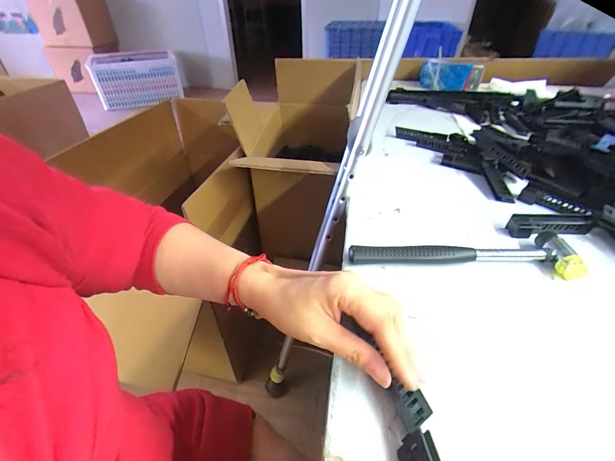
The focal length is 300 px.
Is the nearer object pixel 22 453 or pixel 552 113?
pixel 22 453

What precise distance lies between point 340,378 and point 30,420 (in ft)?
0.627

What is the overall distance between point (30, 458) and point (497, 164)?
1.868 feet

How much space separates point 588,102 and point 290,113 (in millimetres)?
770

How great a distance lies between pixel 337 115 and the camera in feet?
3.286

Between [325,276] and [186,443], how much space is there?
0.277 meters

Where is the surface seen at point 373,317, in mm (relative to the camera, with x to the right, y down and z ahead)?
(47, 63, 216)

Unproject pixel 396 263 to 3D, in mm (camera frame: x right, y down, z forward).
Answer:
(98, 36, 336)

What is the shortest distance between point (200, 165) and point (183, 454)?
1.064 metres

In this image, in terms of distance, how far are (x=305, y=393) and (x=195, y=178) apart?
91.3 centimetres

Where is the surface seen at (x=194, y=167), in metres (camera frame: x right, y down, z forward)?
(-0.460, -0.257, 1.234)

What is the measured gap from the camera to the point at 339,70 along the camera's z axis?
34.59 inches

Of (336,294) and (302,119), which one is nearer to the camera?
(336,294)

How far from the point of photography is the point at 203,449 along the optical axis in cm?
35.1

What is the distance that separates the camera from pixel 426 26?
223.8 centimetres

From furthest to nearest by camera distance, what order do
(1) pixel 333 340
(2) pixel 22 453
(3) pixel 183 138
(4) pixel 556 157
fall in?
(3) pixel 183 138 → (4) pixel 556 157 → (1) pixel 333 340 → (2) pixel 22 453

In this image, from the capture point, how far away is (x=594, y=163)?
1.345 ft

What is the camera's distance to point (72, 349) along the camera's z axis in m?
0.198

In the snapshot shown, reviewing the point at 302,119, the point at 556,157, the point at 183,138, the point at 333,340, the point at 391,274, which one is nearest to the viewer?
the point at 333,340

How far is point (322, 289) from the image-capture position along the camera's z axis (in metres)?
0.234

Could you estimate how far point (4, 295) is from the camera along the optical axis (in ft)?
0.571

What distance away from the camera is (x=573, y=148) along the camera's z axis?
438 mm
